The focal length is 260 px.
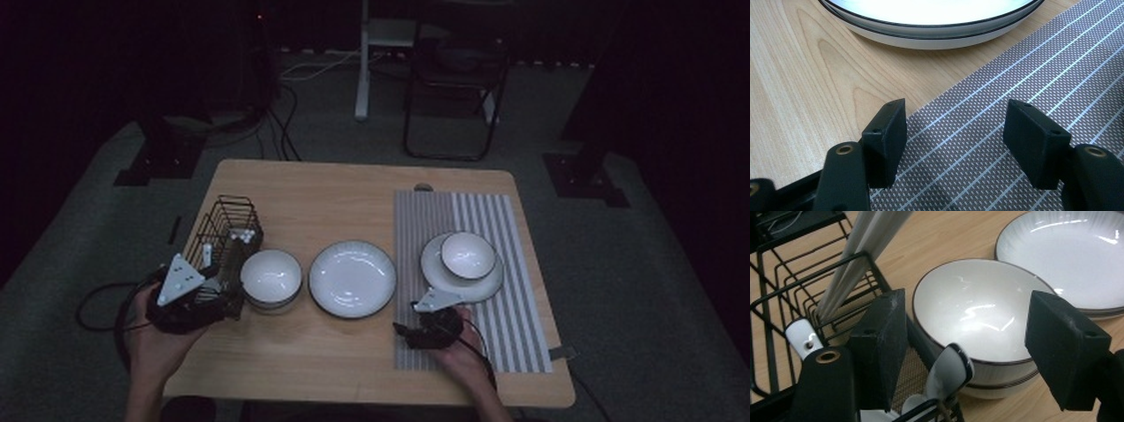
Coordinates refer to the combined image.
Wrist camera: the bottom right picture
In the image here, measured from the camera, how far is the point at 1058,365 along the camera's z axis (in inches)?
3.23

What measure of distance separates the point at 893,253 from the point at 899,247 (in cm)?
1.6

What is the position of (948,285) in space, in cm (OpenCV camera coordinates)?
(1.0, -2.7, 22.7)

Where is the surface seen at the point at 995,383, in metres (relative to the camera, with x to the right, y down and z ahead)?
(0.041, 0.046, 0.182)

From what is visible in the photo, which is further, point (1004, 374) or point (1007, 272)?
point (1007, 272)

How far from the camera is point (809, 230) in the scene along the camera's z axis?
233 millimetres

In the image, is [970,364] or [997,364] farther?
[997,364]

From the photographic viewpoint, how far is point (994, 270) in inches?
9.25

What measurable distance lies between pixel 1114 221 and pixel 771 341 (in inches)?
15.03

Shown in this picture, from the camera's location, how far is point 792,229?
168.4cm

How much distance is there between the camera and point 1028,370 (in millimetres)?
176

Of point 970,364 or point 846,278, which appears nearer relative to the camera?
point 970,364

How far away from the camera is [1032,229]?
1.124 ft

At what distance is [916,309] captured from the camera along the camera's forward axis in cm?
19.4

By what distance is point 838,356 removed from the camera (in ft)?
0.234

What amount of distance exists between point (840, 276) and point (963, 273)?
4.05 inches

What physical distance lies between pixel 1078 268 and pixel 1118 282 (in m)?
0.043
